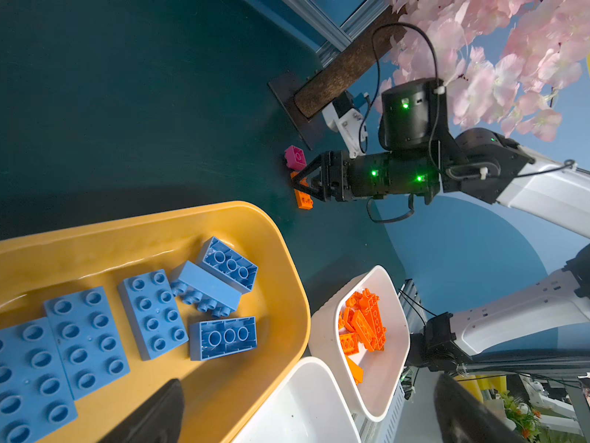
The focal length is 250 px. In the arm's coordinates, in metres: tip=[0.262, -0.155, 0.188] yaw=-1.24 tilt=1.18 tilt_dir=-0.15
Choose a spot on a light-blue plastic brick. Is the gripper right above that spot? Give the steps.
Light-blue plastic brick: pixel (145, 291)
Where the gripper would land: (138, 390)
Gap right in the image ≈ -0.020 m (as if seen from straight overhead; perspective puts the point's pixel right of the landing spot)
Gap up in the image ≈ 0.067 m
Image right, in the arm's axes = (cos(yaw), sin(yaw)) = (cos(-1.24), sin(-1.24)) = (0.325, -0.946)
Image up, in the arm's axes = (-sin(yaw), cos(yaw)) = (0.946, 0.325)
Move = gap right × image right + gap up × image up = -0.020 × (0.325, -0.946) + 0.067 × (0.946, 0.325) = (0.057, 0.041) m
New position = tip + move = (0.262, -0.155) + (0.057, 0.041) = (0.319, -0.114) m
Distance to move = √(0.057² + 0.041²) = 0.070 m
Lined up (within 0.02 m)? 0.070 ≥ 0.02, so no
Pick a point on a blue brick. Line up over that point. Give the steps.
Blue brick: pixel (79, 314)
Where the gripper would land: (138, 390)
Gap right in the image ≈ -0.055 m
Gap up in the image ≈ 0.043 m
Image right, in the arm's axes = (cos(yaw), sin(yaw)) = (cos(-1.24), sin(-1.24)) = (0.325, -0.946)
Image up, in the arm's axes = (-sin(yaw), cos(yaw)) = (0.946, 0.325)
Move = gap right × image right + gap up × image up = -0.055 × (0.325, -0.946) + 0.043 × (0.946, 0.325) = (0.023, 0.066) m
New position = tip + move = (0.262, -0.155) + (0.023, 0.066) = (0.285, -0.089) m
Distance to move = √(0.023² + 0.066²) = 0.070 m
Already lined up (within 0.02 m)? 0.070 ≥ 0.02, so no
